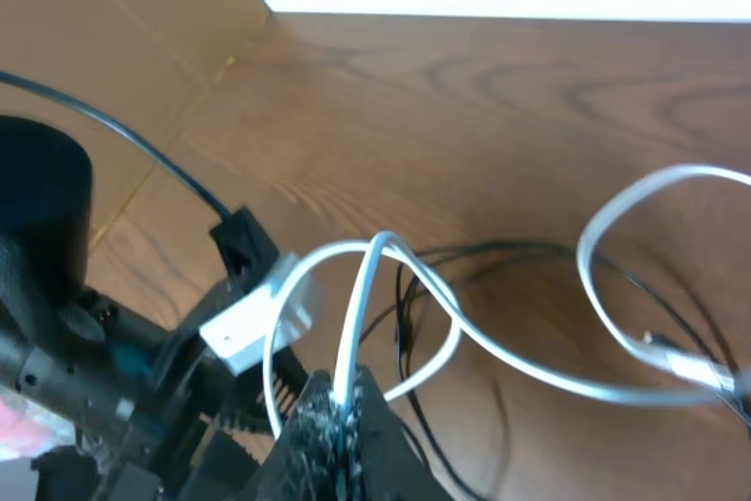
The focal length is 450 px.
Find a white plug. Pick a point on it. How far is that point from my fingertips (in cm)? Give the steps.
Where the fingertips would meet: at (327, 414), depth: about 9.5 cm
White plug: at (238, 327), depth: about 17.7 cm
Forward = object depth - fingertip depth = 17.7 - 9.5 = 8.2 cm
Right of the fingertips: about -3.5 cm
Down from the fingertips: about -0.4 cm
Total distance = sqrt(forward^2 + right^2 + down^2) = sqrt(8.2^2 + (-3.5)^2 + (-0.4)^2) = 8.9 cm
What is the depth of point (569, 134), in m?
0.46
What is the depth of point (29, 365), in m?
0.19
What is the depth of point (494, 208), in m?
0.47
